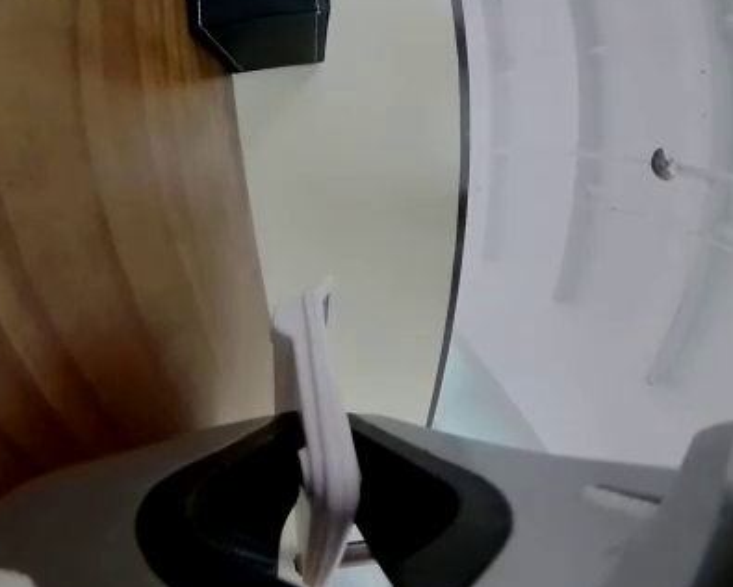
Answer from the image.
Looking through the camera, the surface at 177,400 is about 11.2 centimetres away.
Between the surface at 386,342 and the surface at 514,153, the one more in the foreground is the surface at 386,342.
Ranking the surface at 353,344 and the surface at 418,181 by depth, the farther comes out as the surface at 353,344.
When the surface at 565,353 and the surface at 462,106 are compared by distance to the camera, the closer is the surface at 462,106.
